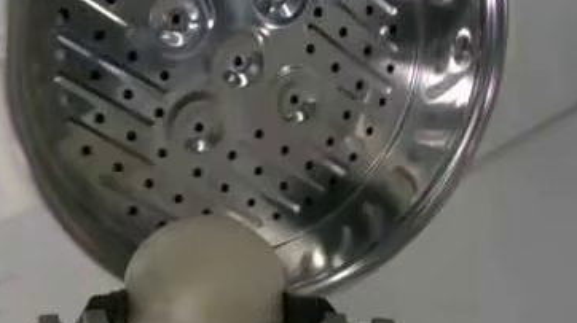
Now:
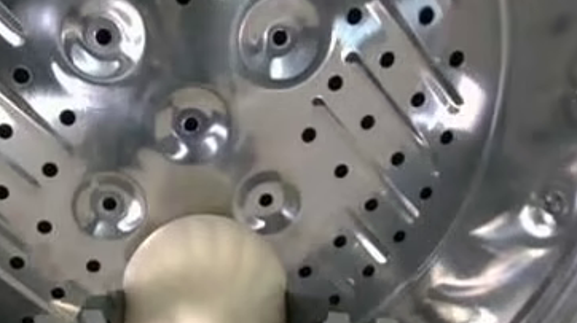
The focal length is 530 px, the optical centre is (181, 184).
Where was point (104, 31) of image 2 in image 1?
[176, 15]
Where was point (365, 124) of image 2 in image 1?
[342, 33]
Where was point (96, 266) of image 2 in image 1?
[199, 172]
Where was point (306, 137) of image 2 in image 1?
[309, 50]
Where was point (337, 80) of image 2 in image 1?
[318, 10]
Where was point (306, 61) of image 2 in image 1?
[298, 2]
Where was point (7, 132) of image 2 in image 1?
[129, 95]
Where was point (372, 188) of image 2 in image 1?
[357, 74]
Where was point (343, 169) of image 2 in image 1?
[336, 66]
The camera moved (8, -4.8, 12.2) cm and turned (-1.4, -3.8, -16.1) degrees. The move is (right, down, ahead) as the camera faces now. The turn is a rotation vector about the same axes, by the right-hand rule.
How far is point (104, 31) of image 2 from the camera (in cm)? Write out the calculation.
Match in image 1: (176, 15)
Lens distortion: small
With the camera's turn undone = (176, 15) rotated by (1.4, 3.8, 16.1) degrees = (260, 10)
Shift in x = 260 - 104 = 156 px
Pixels from centre = 260 - 181 = 79 px
Depth = (focal length * move right - pixels from centre * move ahead) / shift = (530 * 8 - 79 * 12.2) / 156 = (4240 - 963.8) / 156 = 3276.2 / 156 = 21.0 cm
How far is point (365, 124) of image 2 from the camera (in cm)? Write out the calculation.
Match in image 1: (342, 33)
Lens distortion: small
With the camera's turn undone = (342, 33) rotated by (1.4, 3.8, 16.1) degrees = (421, 72)
Shift in x = 421 - 365 = 56 px
Pixels from centre = 421 - 181 = 240 px
Depth = (focal length * move right - pixels from centre * move ahead) / shift = (530 * 8 - 240 * 12.2) / 56 = (4240 - 2928) / 56 = 1312 / 56 = 23.4 cm
